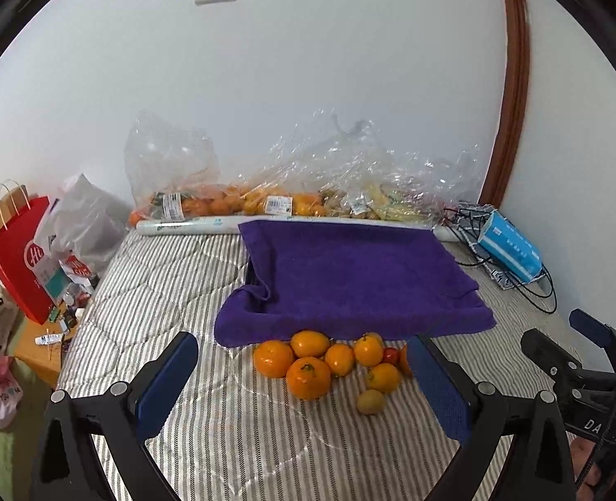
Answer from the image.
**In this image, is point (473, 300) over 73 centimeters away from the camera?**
Nope.

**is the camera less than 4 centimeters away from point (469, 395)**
Nope.

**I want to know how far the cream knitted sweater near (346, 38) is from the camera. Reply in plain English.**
This photo doesn't show any cream knitted sweater.

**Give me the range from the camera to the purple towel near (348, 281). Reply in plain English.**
The purple towel near (348, 281) sits about 36.7 centimeters away.

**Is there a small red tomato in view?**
Yep.

